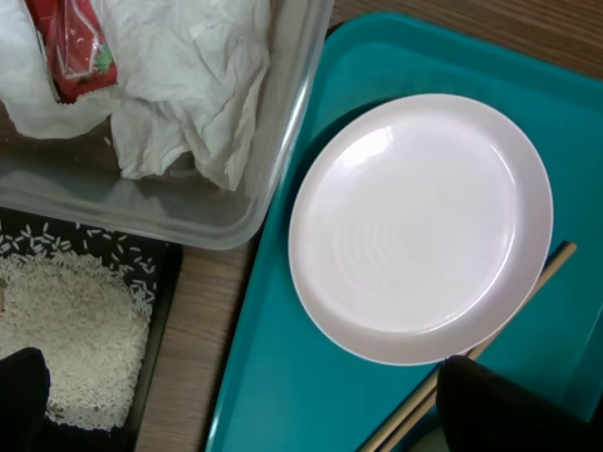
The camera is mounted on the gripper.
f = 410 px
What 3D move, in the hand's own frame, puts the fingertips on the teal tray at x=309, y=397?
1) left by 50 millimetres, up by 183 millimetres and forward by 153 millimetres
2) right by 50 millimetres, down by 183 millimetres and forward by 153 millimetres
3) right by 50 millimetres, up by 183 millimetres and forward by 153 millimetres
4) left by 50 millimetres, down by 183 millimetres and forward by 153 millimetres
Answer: 2)
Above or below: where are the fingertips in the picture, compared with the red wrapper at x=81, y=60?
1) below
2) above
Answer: 1)
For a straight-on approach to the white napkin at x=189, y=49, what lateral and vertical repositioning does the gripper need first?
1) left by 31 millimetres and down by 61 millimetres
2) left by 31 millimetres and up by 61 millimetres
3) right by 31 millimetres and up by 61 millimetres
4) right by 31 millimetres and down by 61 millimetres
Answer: 2)
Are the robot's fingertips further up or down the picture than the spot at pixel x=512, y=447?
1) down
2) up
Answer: 2)
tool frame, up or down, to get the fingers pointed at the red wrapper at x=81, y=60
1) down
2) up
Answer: 2)
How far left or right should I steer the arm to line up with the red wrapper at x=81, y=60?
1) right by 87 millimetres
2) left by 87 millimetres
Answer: 2)
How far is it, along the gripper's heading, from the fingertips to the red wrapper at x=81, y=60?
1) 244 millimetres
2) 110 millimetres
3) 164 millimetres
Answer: 3)
